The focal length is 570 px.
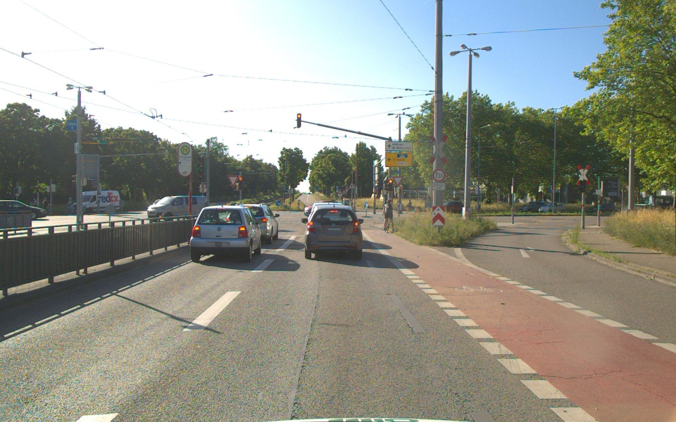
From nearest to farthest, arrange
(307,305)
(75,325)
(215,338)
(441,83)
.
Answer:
1. (215,338)
2. (75,325)
3. (307,305)
4. (441,83)

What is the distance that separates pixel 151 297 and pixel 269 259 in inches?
256

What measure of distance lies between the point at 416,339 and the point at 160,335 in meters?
3.01

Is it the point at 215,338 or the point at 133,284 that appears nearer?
the point at 215,338

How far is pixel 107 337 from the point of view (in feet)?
21.4

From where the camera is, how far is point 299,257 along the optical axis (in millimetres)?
16597

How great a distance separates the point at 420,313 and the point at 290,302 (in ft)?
6.76

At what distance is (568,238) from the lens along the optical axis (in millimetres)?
26779

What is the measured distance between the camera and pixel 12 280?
28.7 feet

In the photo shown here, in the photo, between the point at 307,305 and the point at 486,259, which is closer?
the point at 307,305

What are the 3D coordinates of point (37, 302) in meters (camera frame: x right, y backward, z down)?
(-4.66, -8.66, 1.38)

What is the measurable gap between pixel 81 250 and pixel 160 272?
6.92 feet

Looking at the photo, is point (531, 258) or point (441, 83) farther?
point (441, 83)

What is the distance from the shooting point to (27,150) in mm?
72793

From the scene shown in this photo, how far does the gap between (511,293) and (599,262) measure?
26.3 feet

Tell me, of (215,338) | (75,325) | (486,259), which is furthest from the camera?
(486,259)

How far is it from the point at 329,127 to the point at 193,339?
1287 inches

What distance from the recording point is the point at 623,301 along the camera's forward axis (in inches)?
383

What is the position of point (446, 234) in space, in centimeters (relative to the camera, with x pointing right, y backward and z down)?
(418, -2297, 102)

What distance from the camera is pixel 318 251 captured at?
1664cm

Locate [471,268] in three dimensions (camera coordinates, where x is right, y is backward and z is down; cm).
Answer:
(324, -1440, 147)

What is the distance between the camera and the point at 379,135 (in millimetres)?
40506

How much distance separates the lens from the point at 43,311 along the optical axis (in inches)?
319
